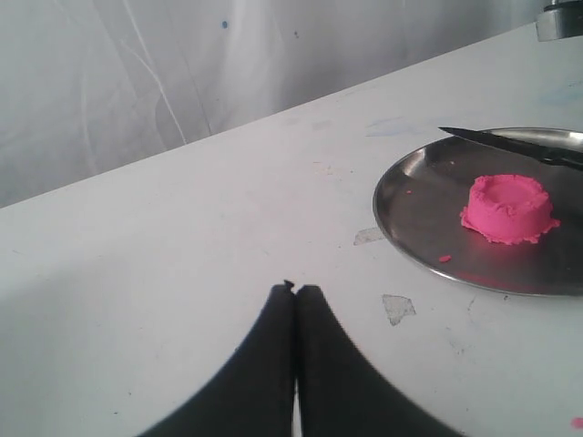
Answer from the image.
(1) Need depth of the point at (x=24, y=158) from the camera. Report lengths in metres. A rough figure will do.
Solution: 0.72m
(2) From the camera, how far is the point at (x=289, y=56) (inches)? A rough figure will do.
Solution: 31in
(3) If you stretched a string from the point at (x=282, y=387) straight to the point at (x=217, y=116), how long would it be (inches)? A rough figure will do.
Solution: 30in
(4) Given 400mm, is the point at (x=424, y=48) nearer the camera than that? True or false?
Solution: false
